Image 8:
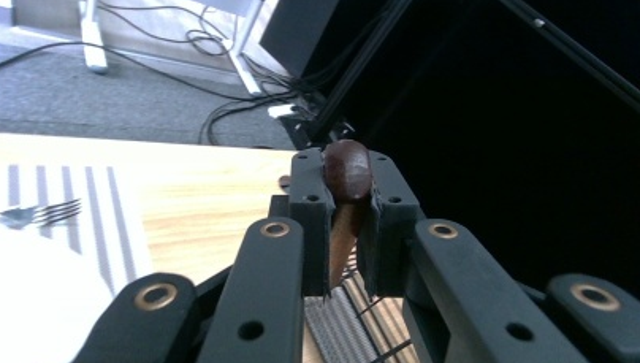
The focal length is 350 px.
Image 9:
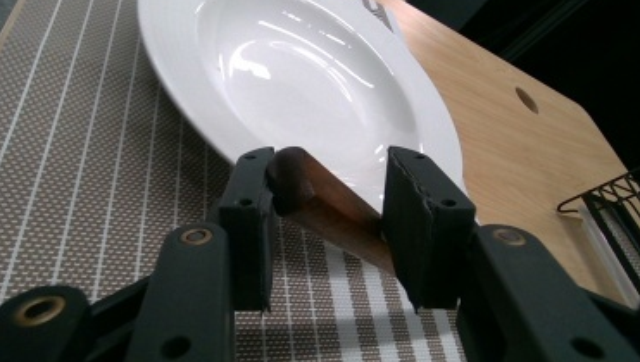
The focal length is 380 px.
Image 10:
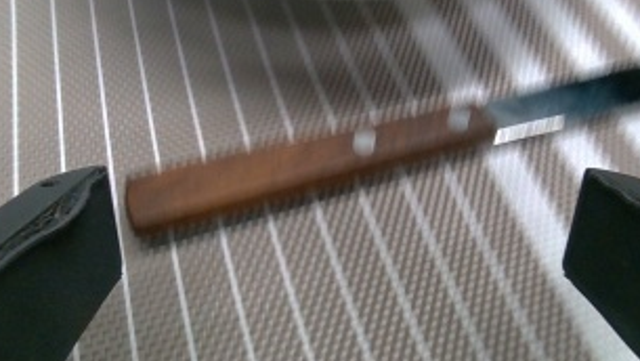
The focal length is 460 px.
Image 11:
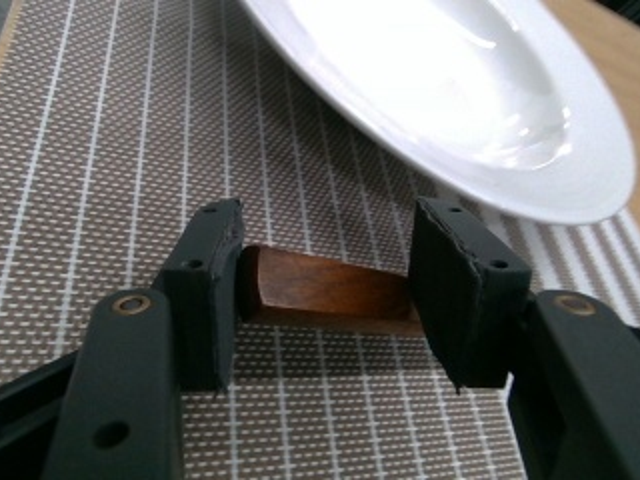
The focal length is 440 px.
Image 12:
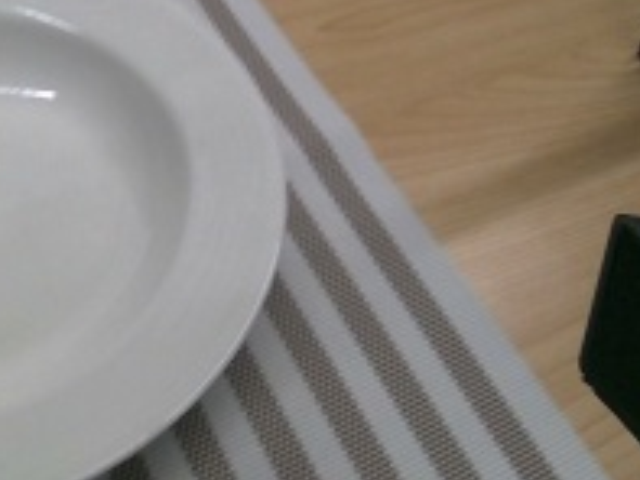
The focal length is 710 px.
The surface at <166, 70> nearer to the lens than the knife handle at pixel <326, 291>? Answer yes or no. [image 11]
No
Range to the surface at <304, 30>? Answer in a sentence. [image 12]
It's about 12.4 in away.
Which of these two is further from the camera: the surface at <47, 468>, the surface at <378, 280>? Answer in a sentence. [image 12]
My answer is the surface at <378, 280>.
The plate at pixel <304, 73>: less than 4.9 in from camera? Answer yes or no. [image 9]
No
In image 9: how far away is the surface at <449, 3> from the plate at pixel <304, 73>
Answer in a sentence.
That's roughly 76.9 in.
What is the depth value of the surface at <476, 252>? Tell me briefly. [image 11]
3.2 in, roughly.
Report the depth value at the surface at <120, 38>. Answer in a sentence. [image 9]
I'd estimate 7.5 in.
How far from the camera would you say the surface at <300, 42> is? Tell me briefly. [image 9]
10.4 in from the camera.
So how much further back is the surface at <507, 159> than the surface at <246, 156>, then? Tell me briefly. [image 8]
Looks like 24.5 in.
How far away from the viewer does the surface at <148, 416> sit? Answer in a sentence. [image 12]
I'd say 6.9 in.
